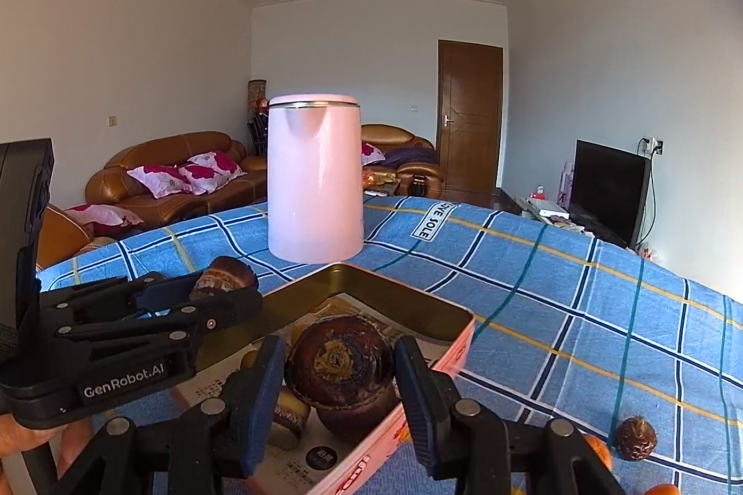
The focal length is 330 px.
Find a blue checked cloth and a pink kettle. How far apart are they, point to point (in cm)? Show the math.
Blue checked cloth: pixel (586, 333), depth ≈ 26.3 cm
Pink kettle: pixel (313, 131), depth ≈ 36.3 cm
Gap in the image plane ≈ 36.6 cm
Depth gap = 36.3 - 26.3 = 10.0 cm
Straight-line distance = √(gap in the image plane² + depth gap²) = √(36.6² + 10.0²) = 37.9 cm
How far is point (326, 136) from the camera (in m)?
0.369
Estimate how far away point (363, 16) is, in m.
3.433
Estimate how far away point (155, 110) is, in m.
2.584
